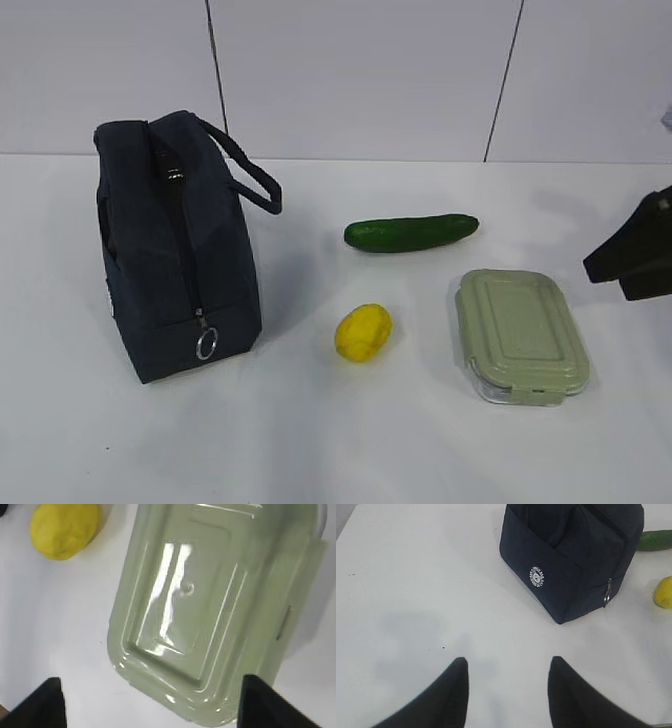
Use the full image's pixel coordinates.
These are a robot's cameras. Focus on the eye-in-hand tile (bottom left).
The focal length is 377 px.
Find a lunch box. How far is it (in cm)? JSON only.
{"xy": [212, 589], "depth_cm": 20.4}
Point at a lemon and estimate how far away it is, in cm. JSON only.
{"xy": [63, 522], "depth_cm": 29.3}
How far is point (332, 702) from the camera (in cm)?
22.5
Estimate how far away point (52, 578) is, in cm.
37.0
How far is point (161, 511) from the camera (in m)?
0.220
